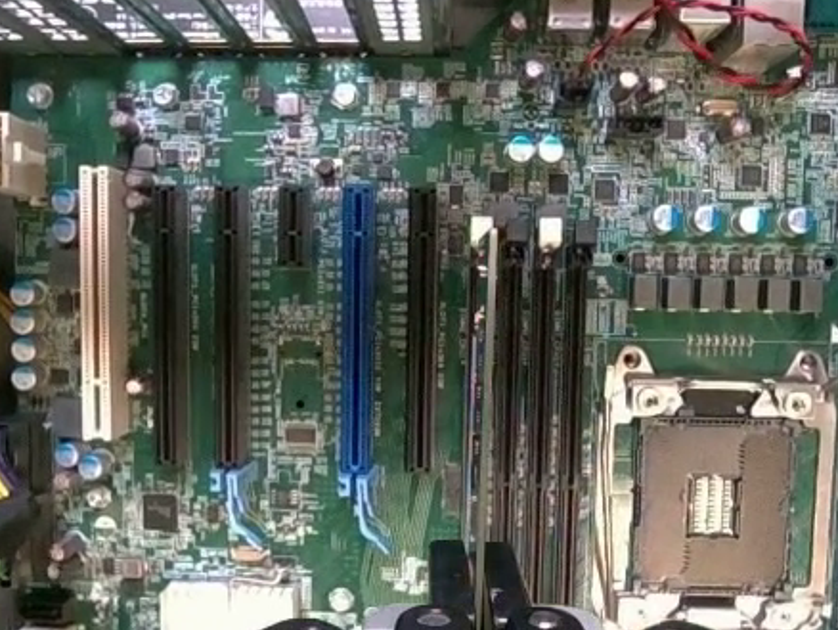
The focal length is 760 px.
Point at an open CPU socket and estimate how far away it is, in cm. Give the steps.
Pixel: (710, 498)
Opposite edges: (631, 492), (832, 489)
Size in pixels = sqrt((832 - 631)**2 + (492 - 489)**2) = 201 px
Actual size ~ 6.5 cm
Distance = focal length * actual size / size in pixels = 760 * 6.5 / 201 = 24.6 cm
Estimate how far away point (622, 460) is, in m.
0.244
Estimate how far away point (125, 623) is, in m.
0.256
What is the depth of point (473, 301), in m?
0.240
